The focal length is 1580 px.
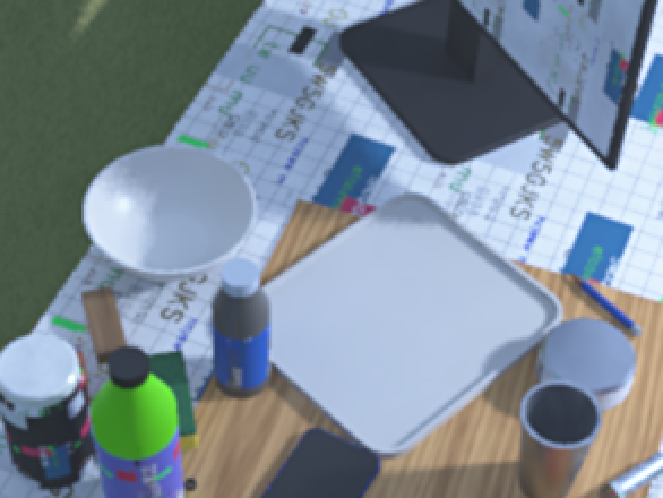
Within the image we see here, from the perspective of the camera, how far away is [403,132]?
62.34 inches

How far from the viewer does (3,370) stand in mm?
1221

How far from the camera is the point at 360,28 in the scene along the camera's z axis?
166.6 centimetres

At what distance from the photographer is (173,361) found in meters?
1.36

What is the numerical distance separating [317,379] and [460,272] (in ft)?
0.59

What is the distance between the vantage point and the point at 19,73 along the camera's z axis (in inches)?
67.53

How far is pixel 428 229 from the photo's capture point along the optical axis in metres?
1.49

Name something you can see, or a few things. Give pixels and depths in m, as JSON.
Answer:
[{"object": "jar", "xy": [44, 413], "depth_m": 1.219}, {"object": "can", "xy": [589, 358], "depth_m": 1.362}, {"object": "tray", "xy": [403, 322], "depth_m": 1.422}]

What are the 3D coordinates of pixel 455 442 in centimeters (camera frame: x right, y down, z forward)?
(10.6, 16.5, 134.4)

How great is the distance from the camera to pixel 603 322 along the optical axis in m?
1.39

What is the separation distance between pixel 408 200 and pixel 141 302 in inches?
10.82

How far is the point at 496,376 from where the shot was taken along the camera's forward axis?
138.2 centimetres

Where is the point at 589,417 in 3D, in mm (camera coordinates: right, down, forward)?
(208, 136, 1264)
